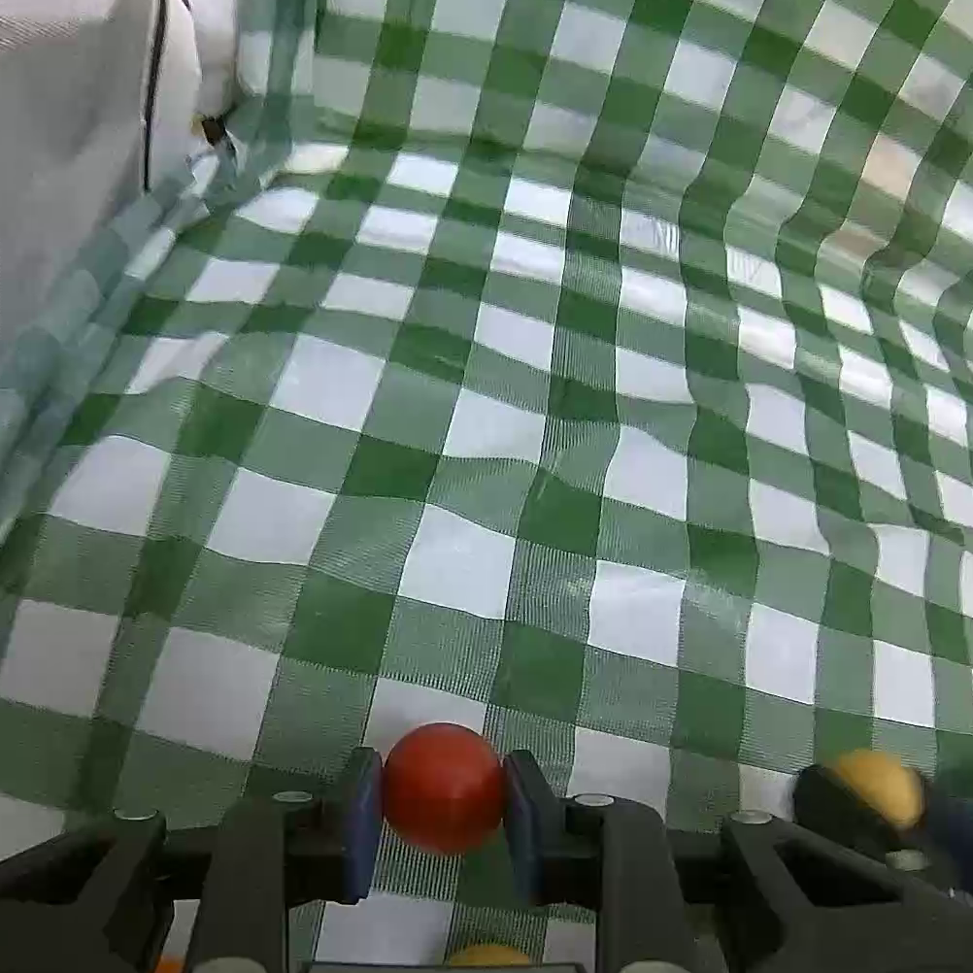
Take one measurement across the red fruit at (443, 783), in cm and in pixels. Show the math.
Real span ≈ 2.8 cm
Edge pixels: (443, 722), (443, 854)
Span in pixels = 854 - 722 = 132 px
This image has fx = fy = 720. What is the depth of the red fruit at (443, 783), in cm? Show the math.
Distance = focal length · real span / span in pixels = 720 · 2.8 / 132 = 15.3 cm
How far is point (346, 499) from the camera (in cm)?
22.5
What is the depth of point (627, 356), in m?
0.289
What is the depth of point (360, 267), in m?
0.285
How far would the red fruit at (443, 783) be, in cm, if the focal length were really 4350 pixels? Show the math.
Distance = focal length · real span / span in pixels = 4350 · 2.8 / 132 = 92.3 cm
